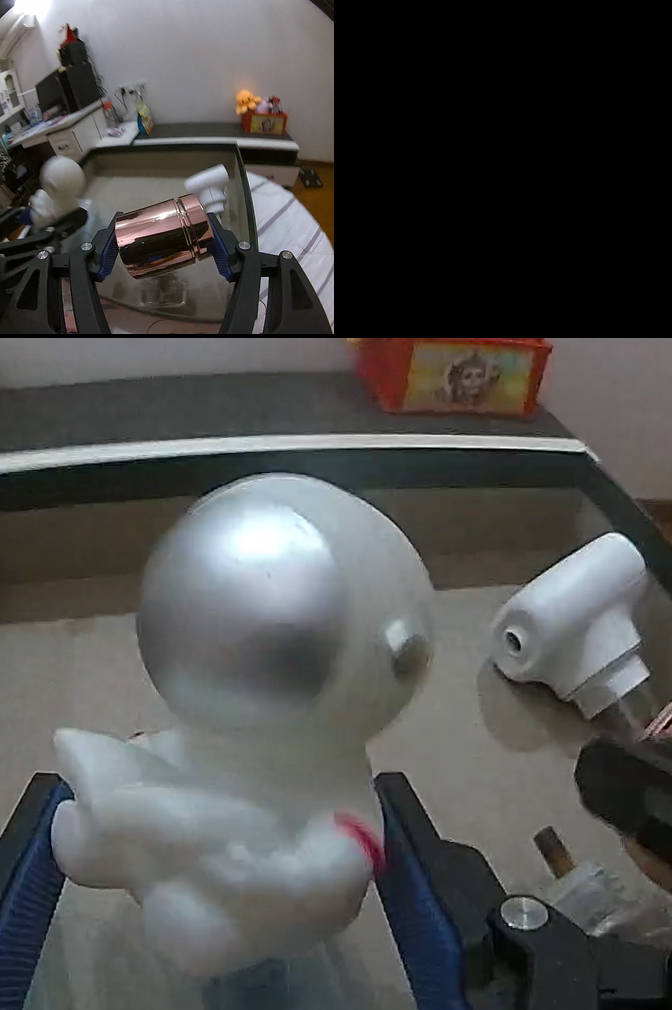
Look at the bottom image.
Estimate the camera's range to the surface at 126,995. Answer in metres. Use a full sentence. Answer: The distance between the lens and the surface at 126,995 is 0.149 m.
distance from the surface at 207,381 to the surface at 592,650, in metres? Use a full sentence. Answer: The direct distance between the surface at 207,381 and the surface at 592,650 works out to 1.091 m.
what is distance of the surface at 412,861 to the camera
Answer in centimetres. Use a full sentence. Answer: The surface at 412,861 sits 8.9 cm from the camera.
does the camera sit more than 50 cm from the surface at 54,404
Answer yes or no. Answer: yes
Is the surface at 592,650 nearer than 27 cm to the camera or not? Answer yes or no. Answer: yes
